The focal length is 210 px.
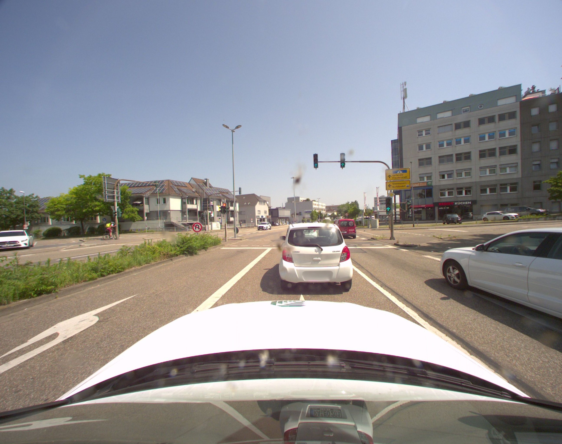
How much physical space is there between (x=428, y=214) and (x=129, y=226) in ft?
207

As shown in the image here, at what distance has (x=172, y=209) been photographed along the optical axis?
45.3 metres

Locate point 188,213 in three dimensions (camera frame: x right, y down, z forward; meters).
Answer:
(-22.54, -1.60, 48.95)

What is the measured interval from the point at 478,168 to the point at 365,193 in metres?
19.8

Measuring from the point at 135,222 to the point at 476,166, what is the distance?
6762 centimetres

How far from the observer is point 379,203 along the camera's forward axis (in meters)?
36.8

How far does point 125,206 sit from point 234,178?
3477 cm

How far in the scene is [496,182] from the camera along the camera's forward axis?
37.4 m

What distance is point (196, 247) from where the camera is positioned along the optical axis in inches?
427

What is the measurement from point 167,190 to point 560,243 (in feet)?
170

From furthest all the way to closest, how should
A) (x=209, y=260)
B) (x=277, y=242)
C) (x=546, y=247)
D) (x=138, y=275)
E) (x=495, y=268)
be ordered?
(x=277, y=242) > (x=209, y=260) > (x=138, y=275) > (x=495, y=268) > (x=546, y=247)

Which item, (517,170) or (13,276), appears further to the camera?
(517,170)

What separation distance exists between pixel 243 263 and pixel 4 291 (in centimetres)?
539

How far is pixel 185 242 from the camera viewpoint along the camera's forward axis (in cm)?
1016

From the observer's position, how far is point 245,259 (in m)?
8.88

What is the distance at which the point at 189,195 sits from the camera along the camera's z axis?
47.4 m

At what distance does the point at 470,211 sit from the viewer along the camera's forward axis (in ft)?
129

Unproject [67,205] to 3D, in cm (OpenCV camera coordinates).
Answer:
(-4217, -287, 4074)

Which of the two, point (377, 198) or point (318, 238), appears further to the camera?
point (377, 198)

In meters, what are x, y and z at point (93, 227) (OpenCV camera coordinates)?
(-41.93, 1.39, 46.02)

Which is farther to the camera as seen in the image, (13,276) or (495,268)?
(13,276)

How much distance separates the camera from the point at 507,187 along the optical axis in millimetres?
36811

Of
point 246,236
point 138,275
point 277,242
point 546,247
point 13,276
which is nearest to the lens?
point 546,247
